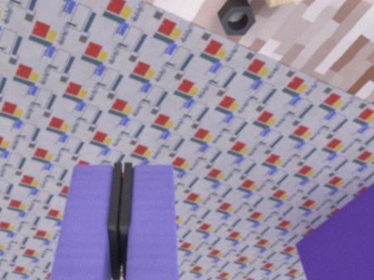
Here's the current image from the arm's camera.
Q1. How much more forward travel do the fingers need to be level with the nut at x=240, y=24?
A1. 259 mm

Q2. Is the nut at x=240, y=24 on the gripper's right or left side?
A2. right

